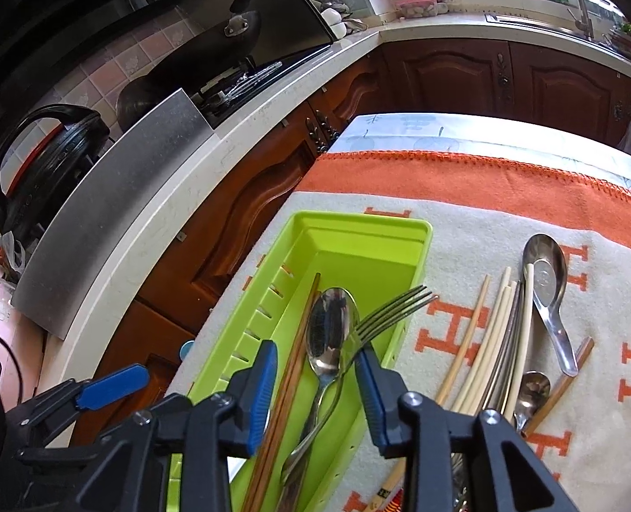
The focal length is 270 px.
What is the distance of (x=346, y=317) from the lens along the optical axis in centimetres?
17.2

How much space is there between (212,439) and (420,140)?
0.364 meters

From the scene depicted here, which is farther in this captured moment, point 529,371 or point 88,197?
point 88,197

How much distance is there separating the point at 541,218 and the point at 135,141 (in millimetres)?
443

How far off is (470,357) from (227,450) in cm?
15.5

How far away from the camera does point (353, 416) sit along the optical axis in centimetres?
15.4

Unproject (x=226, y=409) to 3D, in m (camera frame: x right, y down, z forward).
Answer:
(-0.028, 0.048, 0.072)

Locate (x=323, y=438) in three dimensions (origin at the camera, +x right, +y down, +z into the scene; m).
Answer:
(0.006, 0.121, 0.151)

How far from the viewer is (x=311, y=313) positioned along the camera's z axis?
0.190 m

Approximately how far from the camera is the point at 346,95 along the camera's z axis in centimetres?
51.0

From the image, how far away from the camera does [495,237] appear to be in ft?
0.621

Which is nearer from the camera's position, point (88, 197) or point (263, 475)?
point (263, 475)

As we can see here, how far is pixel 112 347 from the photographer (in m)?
0.242

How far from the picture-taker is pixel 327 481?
10.1 cm

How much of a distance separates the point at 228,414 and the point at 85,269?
299 millimetres

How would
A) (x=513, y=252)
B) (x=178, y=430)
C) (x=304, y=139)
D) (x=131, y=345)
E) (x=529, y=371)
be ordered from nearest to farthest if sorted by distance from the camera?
(x=178, y=430) → (x=529, y=371) → (x=513, y=252) → (x=131, y=345) → (x=304, y=139)

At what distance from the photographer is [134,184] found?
0.273 metres

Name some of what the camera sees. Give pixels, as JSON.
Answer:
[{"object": "blanket", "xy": [601, 282]}, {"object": "fork", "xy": [385, 322]}]
